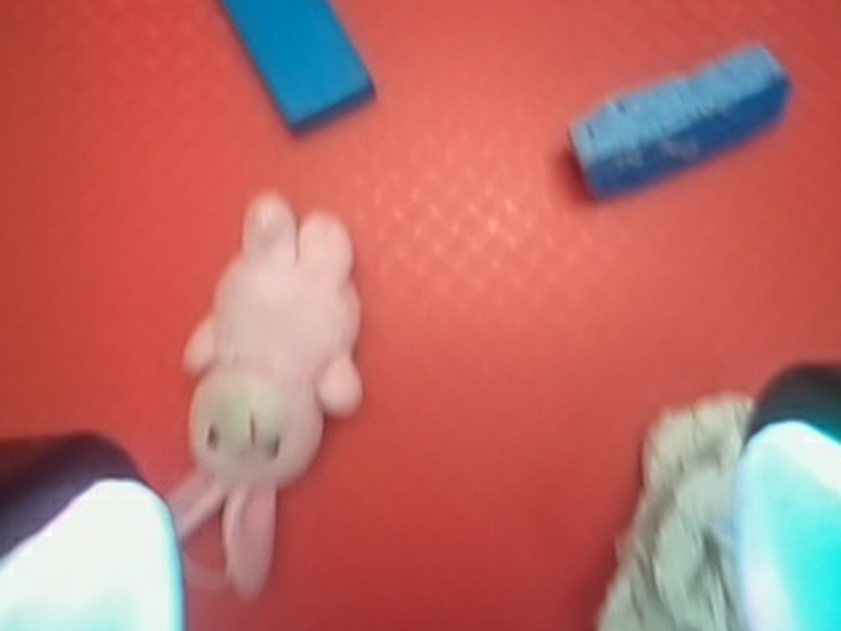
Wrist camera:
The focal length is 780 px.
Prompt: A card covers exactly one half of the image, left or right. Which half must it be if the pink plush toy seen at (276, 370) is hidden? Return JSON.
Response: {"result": "left"}

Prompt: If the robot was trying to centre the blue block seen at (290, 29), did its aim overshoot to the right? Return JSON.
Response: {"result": "yes"}

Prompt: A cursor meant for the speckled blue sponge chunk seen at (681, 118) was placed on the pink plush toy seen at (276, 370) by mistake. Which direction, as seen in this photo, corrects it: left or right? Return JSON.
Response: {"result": "right"}

